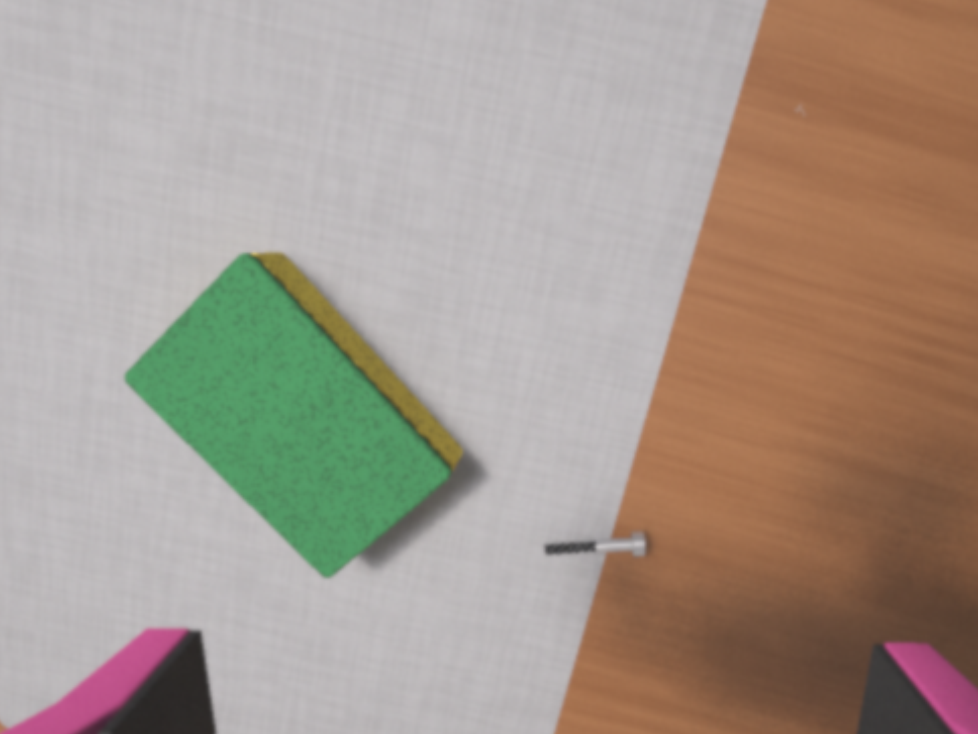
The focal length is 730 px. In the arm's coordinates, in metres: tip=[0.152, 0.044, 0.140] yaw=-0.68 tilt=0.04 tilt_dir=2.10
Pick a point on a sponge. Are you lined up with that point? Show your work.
Sponge: pixel (294, 411)
Spot straight below the gripper: (562, 400)
Error right in the image ≈ -0.103 m
Error up in the image ≈ 0.000 m
Image right, in the arm's axes = (cos(yaw), sin(yaw)) = (cos(-0.68), sin(-0.68)) = (0.778, -0.629)
Image up, in the arm's axes = (-sin(yaw), cos(yaw)) = (0.629, 0.778)
Move = error right * image right + error up * image up = -0.103 * (0.778, -0.629) + 0.000 * (0.629, 0.778) = (-0.080, 0.065) m
Target = tip + move = (0.152, 0.044) + (-0.080, 0.065) = (0.072, 0.109) m
Length of the move = sqrt((-0.080)^2 + 0.065^2) = 0.103 m
Lined up (within 0.02 m)? 0.103 >= 0.02, so no
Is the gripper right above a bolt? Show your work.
Bolt: pixel (601, 546)
Spot straight below the gripper: (562, 400)
Error right in the image ≈ 0.019 m
Error up in the image ≈ -0.063 m
Image right, in the arm's axes = (cos(yaw), sin(yaw)) = (cos(-0.68), sin(-0.68)) = (0.778, -0.629)
Image up, in the arm's axes = (-sin(yaw), cos(yaw)) = (0.629, 0.778)
Move = error right * image right + error up * image up = 0.019 * (0.778, -0.629) + (-0.063) * (0.629, 0.778) = (-0.025, -0.061) m
Target = tip + move = (0.152, 0.044) + (-0.025, -0.061) = (0.127, -0.017) m
Length of the move = sqrt((-0.025)^2 + (-0.061)^2) = 0.066 m
Lined up (within 0.02 m)? 0.066 >= 0.02, so no
